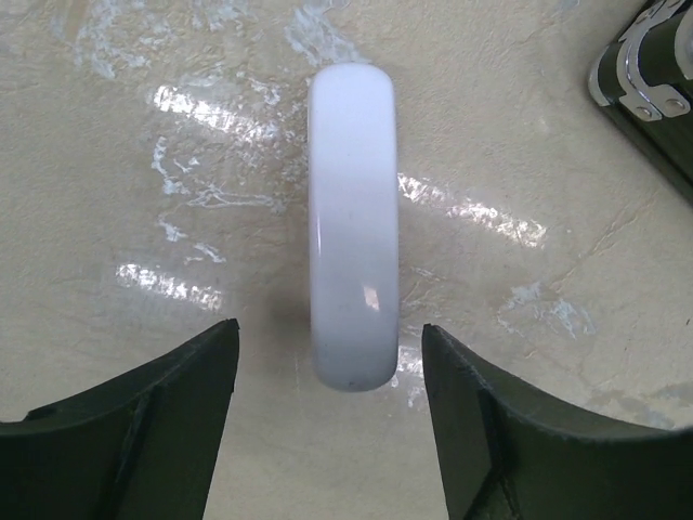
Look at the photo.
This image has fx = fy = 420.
Distance (the surface at (461,382), the surface at (210,339)):
71 millimetres
nearer the camera, the surface at (461,382) or the surface at (276,126):
The surface at (461,382)
depth gap the surface at (469,284) vs the surface at (210,339):
60 millimetres
lens-to-surface at (527,277) distance:
184 millimetres
dist the surface at (260,241) to the surface at (269,122):
47 millimetres
the surface at (260,241) camera depth:
172 millimetres
the surface at (269,122) depth from viewpoint:
164 millimetres
the surface at (469,284) → the surface at (527,277) length:
26 millimetres
